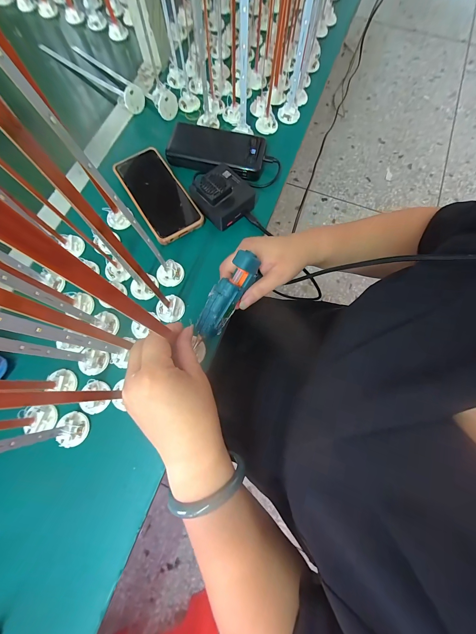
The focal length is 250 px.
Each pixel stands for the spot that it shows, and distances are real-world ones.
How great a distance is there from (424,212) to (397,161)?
1.338 meters

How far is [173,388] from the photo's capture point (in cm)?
20.0

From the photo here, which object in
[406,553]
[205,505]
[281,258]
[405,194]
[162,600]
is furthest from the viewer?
[405,194]

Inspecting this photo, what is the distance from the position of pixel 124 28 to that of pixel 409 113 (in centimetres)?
158.9

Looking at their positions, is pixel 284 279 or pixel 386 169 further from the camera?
pixel 386 169

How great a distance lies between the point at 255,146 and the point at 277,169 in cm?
5.0

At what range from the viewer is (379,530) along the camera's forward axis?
0.143 m

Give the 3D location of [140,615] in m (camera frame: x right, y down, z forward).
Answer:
(-0.324, 0.991, 0.836)

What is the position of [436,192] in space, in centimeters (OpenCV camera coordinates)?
(100.5, -62.7, 127.1)

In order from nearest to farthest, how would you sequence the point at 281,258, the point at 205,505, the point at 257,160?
the point at 205,505 < the point at 281,258 < the point at 257,160

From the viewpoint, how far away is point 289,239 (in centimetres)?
33.0

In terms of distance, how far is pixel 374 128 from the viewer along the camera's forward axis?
4.532 feet

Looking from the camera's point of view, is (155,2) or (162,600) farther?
(162,600)

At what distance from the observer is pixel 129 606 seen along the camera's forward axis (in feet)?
2.751

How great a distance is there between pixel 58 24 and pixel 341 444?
36.94 inches

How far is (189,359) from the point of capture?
243 mm

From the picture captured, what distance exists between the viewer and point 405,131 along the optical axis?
4.535 feet

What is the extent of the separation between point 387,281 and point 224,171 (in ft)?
0.948

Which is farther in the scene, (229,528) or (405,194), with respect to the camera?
(405,194)

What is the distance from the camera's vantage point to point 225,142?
0.414 meters

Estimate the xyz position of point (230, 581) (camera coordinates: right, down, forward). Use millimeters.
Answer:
(-6, 208, 198)

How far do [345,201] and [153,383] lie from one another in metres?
1.380

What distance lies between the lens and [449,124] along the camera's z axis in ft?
4.545
